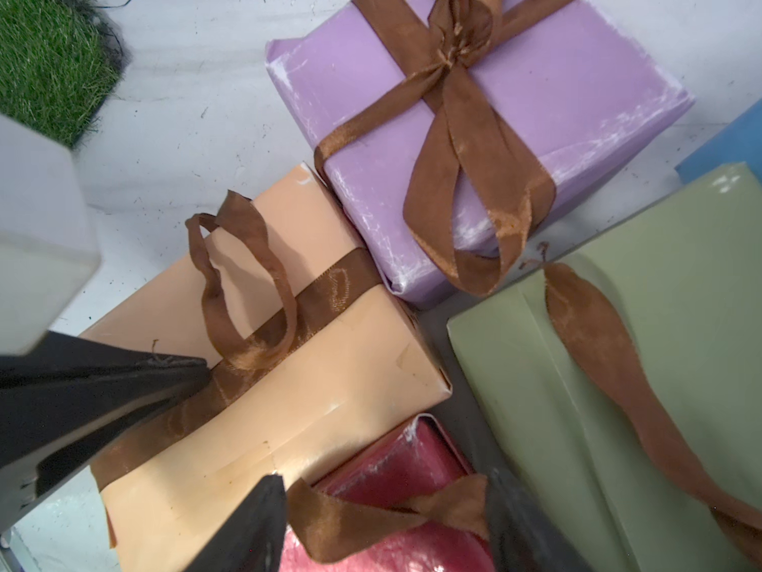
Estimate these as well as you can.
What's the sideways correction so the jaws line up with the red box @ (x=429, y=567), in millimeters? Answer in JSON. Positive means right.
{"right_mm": 16}

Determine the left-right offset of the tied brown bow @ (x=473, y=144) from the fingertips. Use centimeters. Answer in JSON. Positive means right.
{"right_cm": 3}

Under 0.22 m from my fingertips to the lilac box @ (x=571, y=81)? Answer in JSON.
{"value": true}

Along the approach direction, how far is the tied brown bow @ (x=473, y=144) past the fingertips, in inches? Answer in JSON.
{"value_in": 3}

